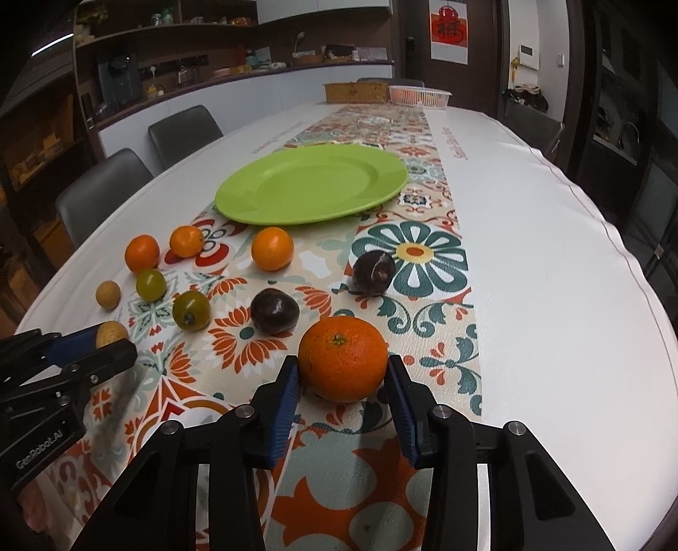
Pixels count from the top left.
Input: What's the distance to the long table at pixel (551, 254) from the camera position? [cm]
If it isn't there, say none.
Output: 19.1 cm
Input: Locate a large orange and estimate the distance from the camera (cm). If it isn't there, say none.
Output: (343, 358), 9.9 cm
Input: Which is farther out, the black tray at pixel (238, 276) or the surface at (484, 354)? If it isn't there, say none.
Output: none
